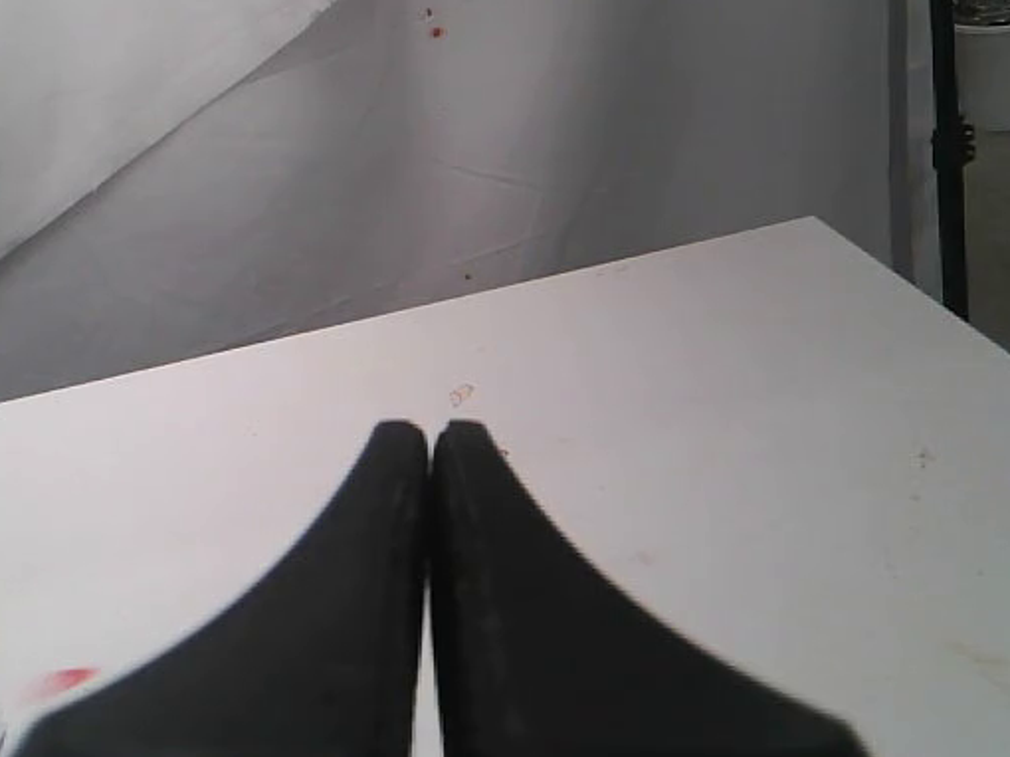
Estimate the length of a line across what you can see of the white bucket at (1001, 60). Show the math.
True size ~ 25.6 cm
Opposite edges: (1003, 26), (1003, 129)
Apparent size = 129 - 26 = 103 px
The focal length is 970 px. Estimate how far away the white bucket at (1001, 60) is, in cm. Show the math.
Depth = focal length * true size / apparent size = 970 * 25.6 / 103 = 241.1 cm
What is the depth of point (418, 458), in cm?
10.4
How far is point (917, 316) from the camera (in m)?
0.56
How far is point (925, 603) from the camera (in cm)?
37.3
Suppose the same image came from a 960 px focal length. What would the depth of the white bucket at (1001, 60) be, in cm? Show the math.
Depth = focal length * true size / apparent size = 960 * 25.6 / 103 = 238.6 cm
